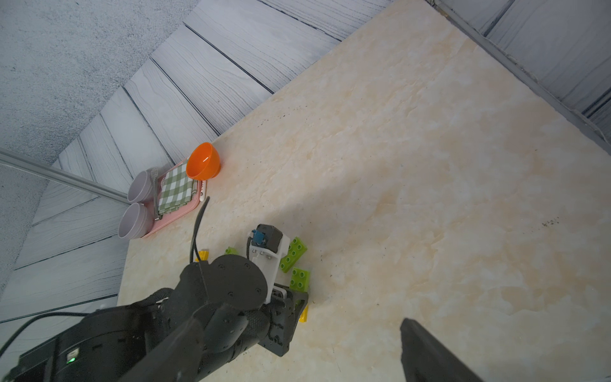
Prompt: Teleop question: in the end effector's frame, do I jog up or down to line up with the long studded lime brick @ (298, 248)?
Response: down

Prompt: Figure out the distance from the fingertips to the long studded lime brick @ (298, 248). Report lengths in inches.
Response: 12.1

